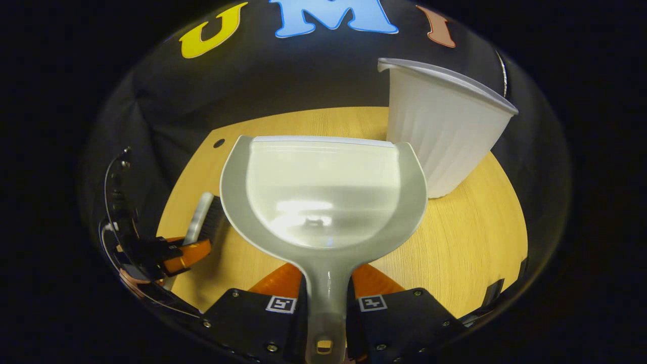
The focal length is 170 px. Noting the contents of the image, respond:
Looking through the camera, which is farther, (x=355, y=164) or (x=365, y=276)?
(x=355, y=164)

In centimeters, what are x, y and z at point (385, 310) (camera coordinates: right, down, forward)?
(3.1, 6.0, 5.6)

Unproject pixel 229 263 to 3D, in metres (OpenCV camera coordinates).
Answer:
(-0.144, 0.119, 0.219)

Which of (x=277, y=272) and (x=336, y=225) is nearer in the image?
(x=277, y=272)

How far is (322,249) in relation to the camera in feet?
0.448

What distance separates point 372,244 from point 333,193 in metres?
0.062

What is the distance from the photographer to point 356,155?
157 mm

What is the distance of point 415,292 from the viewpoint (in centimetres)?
6.5

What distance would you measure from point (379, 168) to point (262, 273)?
217 mm

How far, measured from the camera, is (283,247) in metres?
0.128

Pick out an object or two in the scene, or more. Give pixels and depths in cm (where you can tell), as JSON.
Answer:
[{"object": "table", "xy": [470, 253]}, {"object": "black cloth wall", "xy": [283, 86]}, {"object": "white ribbed plastic bin", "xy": [445, 136]}, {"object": "dustpan", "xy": [323, 195], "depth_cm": 15.1}]

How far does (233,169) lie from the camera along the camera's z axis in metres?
0.134

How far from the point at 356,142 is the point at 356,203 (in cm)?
7.0

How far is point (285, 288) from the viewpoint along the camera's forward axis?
8.5 centimetres

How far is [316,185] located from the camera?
0.500 feet

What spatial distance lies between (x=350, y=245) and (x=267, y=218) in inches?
3.10

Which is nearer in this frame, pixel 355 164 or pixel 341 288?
pixel 341 288

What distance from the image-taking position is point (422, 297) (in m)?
0.059
